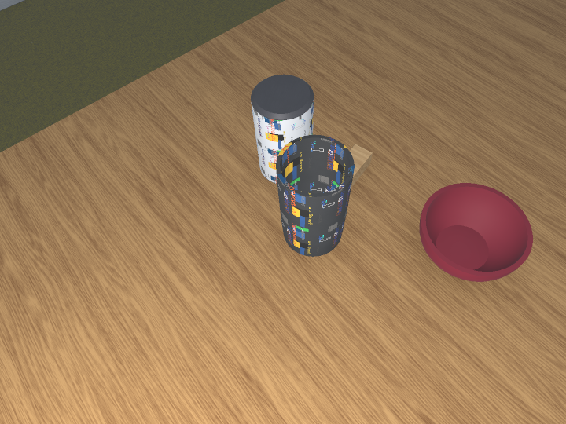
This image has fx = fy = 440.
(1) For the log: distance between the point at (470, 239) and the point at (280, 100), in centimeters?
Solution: 25.7
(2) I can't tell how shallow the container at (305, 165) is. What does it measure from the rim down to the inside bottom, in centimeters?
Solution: 12.1
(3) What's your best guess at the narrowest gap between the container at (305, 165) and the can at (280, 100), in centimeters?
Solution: 3.1
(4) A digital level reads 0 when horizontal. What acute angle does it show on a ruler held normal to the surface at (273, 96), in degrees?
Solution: 90
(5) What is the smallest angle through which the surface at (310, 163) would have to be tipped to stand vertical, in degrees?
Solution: 0
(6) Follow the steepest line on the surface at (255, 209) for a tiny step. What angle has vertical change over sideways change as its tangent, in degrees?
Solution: 0
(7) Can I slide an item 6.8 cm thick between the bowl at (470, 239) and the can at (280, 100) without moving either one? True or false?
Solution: true
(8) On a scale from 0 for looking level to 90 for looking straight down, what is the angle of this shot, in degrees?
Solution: 58
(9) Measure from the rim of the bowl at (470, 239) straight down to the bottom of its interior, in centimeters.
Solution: 4.5
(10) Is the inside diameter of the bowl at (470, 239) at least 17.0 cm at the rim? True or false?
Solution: false
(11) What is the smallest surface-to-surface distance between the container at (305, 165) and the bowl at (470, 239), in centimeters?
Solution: 7.5
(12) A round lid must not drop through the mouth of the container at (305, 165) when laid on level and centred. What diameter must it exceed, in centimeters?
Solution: 6.5
